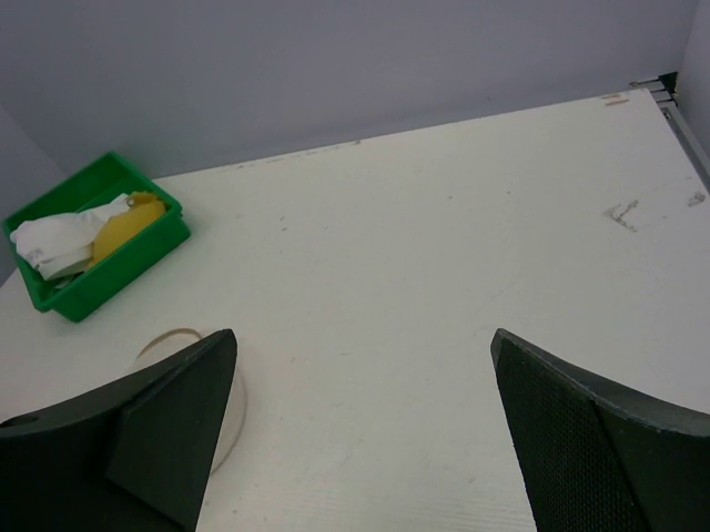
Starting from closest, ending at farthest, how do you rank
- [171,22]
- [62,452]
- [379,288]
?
[62,452], [379,288], [171,22]

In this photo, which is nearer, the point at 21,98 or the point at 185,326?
the point at 185,326

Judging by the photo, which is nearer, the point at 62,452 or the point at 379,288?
the point at 62,452

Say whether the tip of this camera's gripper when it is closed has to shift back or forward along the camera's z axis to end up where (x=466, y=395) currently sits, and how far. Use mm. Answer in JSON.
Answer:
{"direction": "forward", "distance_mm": 258}

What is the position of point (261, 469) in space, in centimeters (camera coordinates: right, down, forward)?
(-9.9, 19.0, 41.9)

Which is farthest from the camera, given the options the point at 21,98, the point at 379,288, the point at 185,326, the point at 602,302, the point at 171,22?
the point at 21,98

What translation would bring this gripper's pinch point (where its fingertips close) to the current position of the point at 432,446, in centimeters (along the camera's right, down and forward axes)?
(6.2, 13.6, 23.7)

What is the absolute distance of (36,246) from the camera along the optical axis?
2.300ft

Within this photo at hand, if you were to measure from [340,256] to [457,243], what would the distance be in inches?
6.05

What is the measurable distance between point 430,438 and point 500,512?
8.1cm

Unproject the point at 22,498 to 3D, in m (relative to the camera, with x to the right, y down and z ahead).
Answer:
(-0.046, 0.031, 0.059)

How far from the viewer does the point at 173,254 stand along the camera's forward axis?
694 millimetres

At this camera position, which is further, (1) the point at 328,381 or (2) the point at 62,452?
(1) the point at 328,381

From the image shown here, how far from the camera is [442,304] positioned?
48.3 cm

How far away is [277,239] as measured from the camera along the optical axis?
0.64m

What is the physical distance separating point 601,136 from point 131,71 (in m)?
0.77

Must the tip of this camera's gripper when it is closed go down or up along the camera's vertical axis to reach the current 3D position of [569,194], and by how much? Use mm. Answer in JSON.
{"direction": "up", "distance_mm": 115}

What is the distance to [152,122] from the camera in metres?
0.83

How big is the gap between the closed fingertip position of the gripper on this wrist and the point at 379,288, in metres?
0.38

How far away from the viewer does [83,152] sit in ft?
3.00

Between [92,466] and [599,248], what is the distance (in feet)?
1.65

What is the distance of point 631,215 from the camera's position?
48.8 cm

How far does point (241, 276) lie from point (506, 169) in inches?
15.61

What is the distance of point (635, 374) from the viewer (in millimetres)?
377

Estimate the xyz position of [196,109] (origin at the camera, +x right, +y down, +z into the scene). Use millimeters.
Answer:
(-306, -300, 794)

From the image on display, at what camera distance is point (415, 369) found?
0.44m

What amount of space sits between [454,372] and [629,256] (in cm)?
22.5
